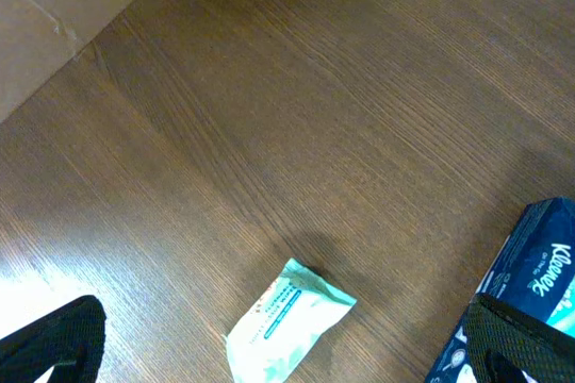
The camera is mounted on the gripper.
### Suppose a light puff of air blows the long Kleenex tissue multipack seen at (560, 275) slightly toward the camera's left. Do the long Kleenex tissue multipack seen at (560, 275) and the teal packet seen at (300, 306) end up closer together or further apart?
Closer together

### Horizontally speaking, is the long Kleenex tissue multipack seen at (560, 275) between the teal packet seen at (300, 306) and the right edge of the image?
Yes

